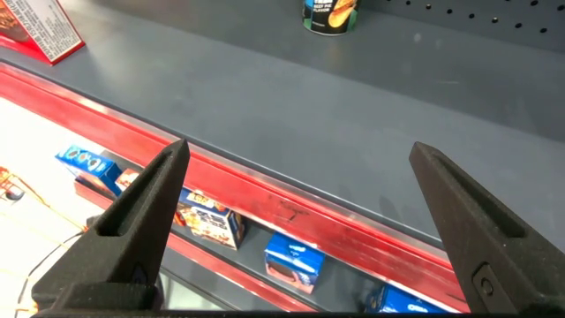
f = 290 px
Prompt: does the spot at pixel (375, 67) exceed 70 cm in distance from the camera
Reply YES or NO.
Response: NO.

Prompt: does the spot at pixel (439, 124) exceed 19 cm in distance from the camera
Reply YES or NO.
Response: YES.

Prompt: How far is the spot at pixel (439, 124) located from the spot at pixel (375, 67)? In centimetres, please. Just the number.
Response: 10.2

